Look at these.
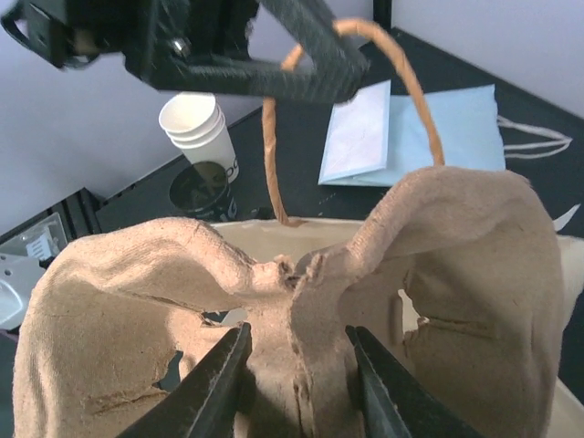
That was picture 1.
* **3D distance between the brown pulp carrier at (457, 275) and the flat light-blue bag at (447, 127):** 49.9 centimeters
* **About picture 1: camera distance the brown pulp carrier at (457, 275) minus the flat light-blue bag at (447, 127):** -43.0 centimeters
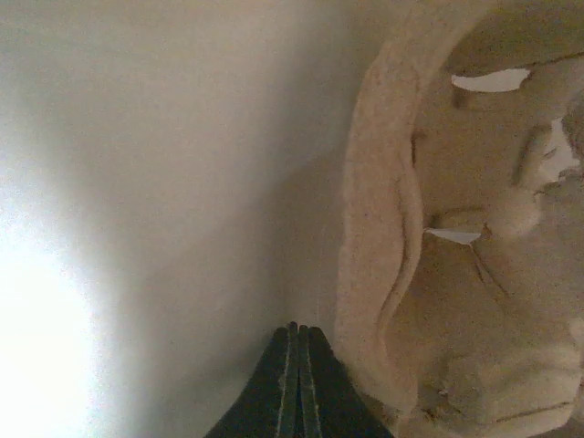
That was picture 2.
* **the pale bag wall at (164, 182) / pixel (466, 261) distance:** 10.2 centimeters
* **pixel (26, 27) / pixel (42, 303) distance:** 6.7 centimeters
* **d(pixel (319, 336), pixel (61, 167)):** 7.7 centimeters
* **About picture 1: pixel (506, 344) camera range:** 12.8 centimeters
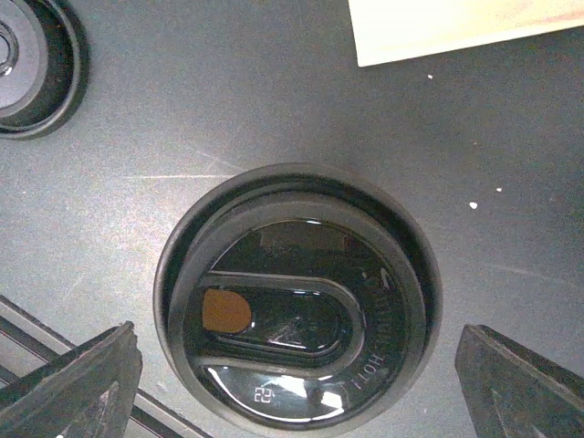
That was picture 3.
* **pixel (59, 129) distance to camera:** 21.1 centimeters
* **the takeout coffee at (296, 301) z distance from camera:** 9.9 centimeters
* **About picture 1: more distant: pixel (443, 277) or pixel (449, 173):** pixel (443, 277)
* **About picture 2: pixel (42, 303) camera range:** 9.1 centimeters
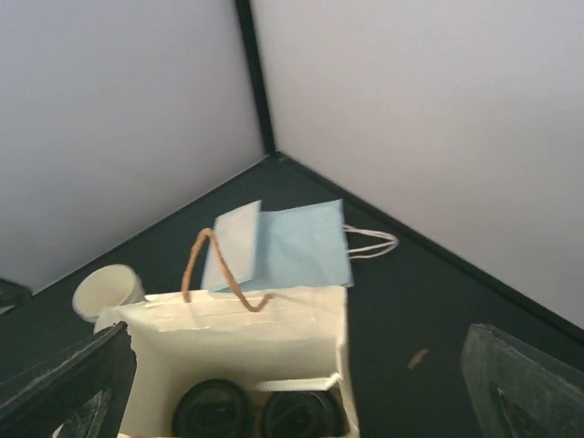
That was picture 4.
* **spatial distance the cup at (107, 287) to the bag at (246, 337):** 31.8 centimeters
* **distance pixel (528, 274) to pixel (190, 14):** 75.4 centimeters
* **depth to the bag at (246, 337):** 35.2 centimeters
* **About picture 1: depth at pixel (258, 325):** 8.4 centimeters
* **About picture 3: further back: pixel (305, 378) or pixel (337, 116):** pixel (337, 116)
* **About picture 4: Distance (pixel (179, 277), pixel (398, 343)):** 40.6 centimeters
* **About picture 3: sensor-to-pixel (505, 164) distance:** 21.1 centimeters
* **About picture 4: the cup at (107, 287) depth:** 55.6 centimeters
